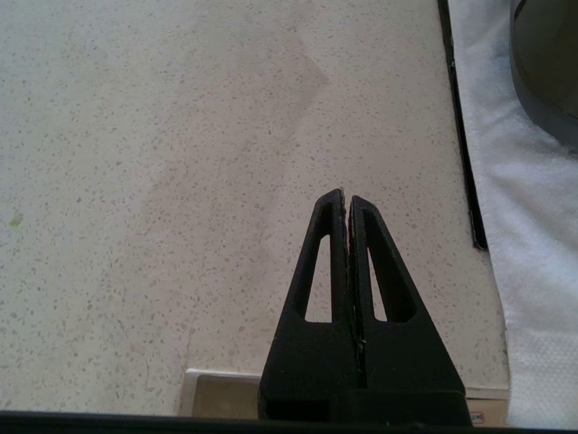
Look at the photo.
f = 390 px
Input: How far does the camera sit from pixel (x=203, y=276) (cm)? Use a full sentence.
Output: From where the picture was taken, pixel (x=203, y=276) is about 29.8 centimeters away.
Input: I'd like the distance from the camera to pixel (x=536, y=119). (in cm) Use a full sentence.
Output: The distance between the lens and pixel (x=536, y=119) is 30.2 centimeters.
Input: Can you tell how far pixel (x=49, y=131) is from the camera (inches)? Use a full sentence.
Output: Pixel (x=49, y=131) has a depth from the camera of 14.4 inches.
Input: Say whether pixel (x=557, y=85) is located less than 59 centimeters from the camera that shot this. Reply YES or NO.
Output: YES
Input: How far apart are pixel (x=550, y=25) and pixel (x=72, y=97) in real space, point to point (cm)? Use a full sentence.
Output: distance from pixel (x=550, y=25) to pixel (x=72, y=97) is roughly 40.7 centimeters
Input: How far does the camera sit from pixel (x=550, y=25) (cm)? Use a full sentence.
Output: The range from the camera to pixel (x=550, y=25) is 26.4 centimeters.
